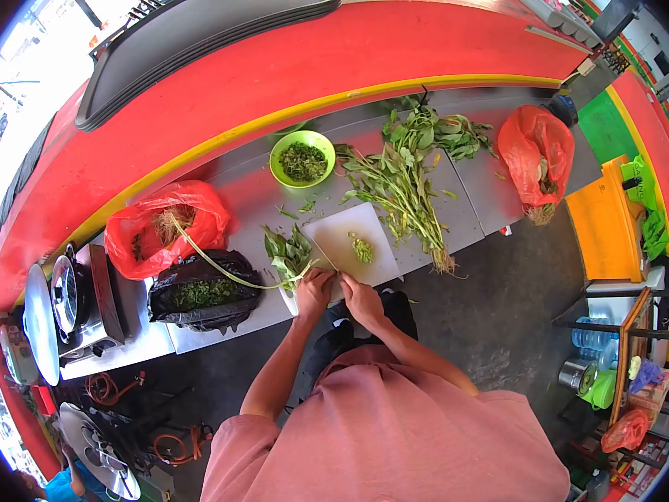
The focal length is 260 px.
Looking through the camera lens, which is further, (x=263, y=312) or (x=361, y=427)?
(x=263, y=312)

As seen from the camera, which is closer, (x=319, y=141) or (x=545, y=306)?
(x=319, y=141)

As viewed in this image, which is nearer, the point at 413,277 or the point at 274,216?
the point at 274,216

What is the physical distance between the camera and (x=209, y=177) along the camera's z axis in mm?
726

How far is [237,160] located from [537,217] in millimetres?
982

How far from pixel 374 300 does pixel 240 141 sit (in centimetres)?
62.9

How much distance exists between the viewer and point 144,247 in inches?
25.70

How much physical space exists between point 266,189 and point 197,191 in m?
0.204

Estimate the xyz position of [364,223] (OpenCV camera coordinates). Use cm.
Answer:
(8.0, -7.3, 66.9)

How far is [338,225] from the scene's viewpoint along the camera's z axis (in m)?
0.667

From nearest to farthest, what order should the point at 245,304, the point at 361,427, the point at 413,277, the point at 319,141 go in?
1. the point at 361,427
2. the point at 245,304
3. the point at 319,141
4. the point at 413,277

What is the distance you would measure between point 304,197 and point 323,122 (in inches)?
9.70

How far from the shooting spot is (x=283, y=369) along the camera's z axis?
17.23 inches

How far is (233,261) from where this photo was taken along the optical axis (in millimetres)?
611

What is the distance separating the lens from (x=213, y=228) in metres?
0.633

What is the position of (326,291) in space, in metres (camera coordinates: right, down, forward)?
(-0.020, 0.099, 0.613)

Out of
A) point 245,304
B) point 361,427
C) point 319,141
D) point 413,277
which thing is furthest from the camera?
point 413,277

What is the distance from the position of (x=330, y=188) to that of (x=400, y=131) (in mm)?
271

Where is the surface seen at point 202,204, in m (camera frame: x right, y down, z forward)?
(-0.348, -0.122, 0.604)

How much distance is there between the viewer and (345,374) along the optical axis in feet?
1.335

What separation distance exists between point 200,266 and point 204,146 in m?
0.333

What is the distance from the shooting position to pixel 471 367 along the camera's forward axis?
1.432 metres

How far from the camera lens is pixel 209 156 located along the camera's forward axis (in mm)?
690
